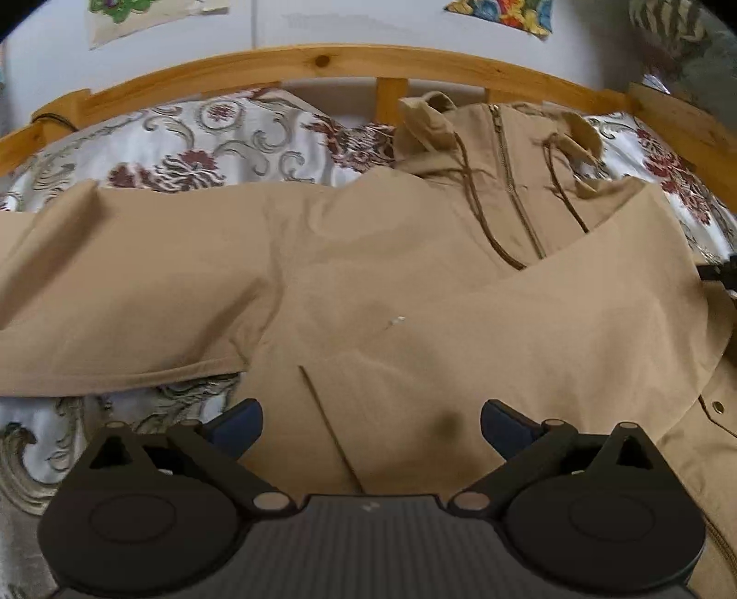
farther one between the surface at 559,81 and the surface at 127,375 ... The surface at 559,81.
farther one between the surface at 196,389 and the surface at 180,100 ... The surface at 180,100.
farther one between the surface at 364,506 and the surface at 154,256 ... The surface at 154,256.
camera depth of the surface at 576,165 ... 14.0 inches.
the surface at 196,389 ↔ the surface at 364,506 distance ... 6.2 inches.
